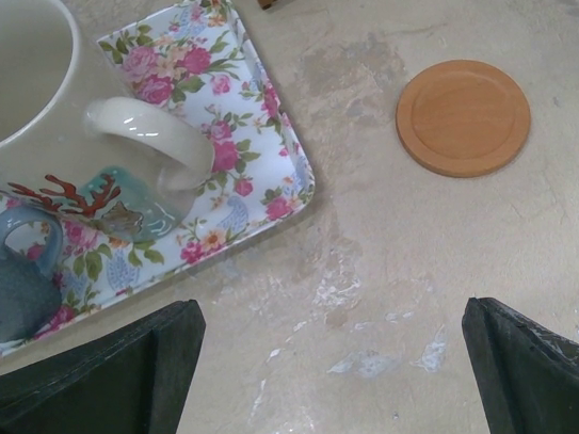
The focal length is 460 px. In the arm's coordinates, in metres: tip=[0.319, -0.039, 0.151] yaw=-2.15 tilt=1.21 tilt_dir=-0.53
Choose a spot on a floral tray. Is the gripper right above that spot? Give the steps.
Floral tray: at (183, 57)
Where the gripper would land: (376, 356)
Error right in the image ≈ -0.148 m
Error up in the image ≈ 0.230 m
Image right, in the arm's axes = (cos(yaw), sin(yaw)) = (cos(-2.15), sin(-2.15)) = (-0.547, -0.837)
Image up, in the arm's axes = (-sin(yaw), cos(yaw)) = (0.837, -0.547)
Move = error right × image right + error up × image up = -0.148 × (-0.547, -0.837) + 0.230 × (0.837, -0.547) = (0.273, -0.002) m
Target = tip + move = (0.319, -0.039) + (0.273, -0.002) = (0.592, -0.041) m
Length of the move = √(0.273² + (-0.002)²) = 0.273 m
Lined up (within 0.02 m)? 0.273 ≥ 0.02, so no
